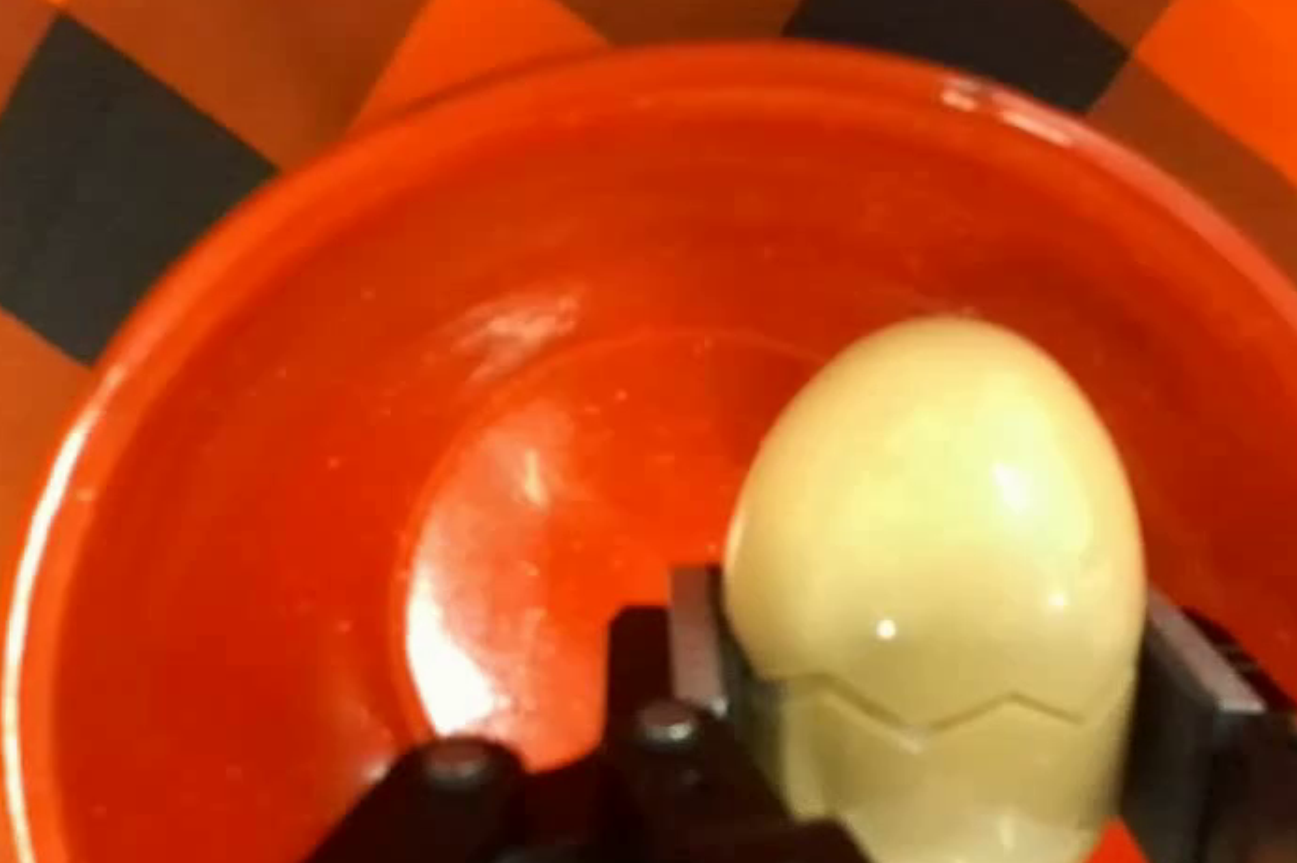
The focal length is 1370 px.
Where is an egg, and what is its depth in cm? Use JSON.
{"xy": [931, 591], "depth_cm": 13.9}
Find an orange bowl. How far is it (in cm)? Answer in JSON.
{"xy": [458, 367], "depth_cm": 19.4}
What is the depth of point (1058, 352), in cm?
17.1
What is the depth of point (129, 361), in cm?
14.8
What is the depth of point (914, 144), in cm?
13.9
